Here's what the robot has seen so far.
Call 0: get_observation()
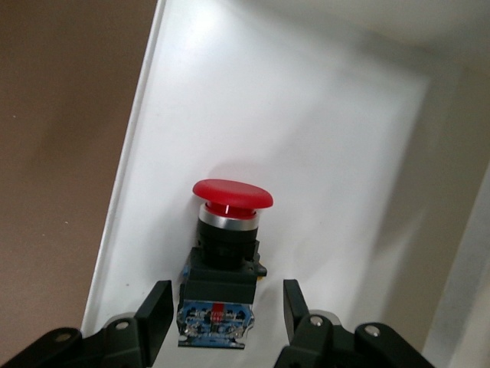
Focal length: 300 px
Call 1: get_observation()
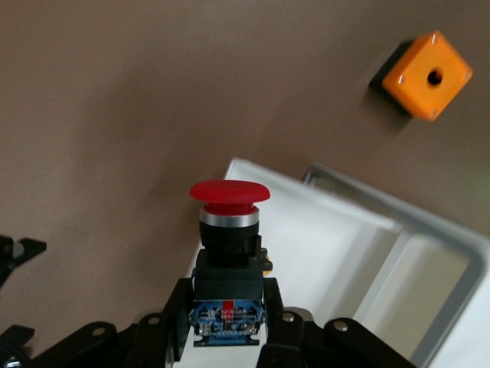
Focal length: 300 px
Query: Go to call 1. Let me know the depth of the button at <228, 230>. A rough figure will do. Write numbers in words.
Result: one hundred thirty-two millimetres
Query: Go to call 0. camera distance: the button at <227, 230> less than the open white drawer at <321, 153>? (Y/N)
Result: Y
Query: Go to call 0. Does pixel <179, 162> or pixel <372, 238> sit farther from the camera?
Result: pixel <372, 238>
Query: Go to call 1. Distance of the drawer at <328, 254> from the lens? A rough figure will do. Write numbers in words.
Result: three hundred eleven millimetres
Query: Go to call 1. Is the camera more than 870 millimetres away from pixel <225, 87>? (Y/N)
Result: N
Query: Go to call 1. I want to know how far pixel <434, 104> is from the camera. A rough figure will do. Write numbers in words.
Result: three hundred seventy millimetres
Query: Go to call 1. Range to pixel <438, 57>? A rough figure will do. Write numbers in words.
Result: three hundred fifty-three millimetres
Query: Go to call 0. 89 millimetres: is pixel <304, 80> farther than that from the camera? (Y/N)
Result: Y
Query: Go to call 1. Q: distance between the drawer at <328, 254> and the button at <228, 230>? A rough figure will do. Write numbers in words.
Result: two hundred nine millimetres
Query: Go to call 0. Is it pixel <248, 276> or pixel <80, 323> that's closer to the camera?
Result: pixel <248, 276>
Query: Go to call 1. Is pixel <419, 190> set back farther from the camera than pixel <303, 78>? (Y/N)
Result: Y
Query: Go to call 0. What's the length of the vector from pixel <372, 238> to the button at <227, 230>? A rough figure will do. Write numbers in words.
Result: ninety-nine millimetres
